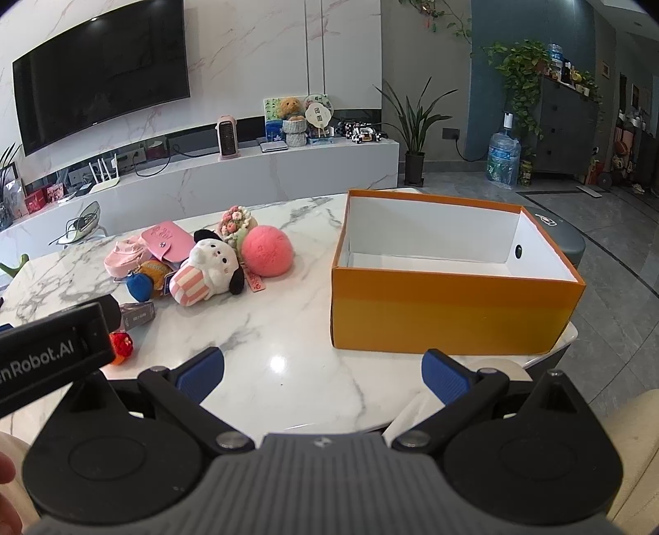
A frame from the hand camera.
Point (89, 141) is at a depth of 1.38 meters.
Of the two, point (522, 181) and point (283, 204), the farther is point (522, 181).
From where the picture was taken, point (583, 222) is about 1.64 meters away.
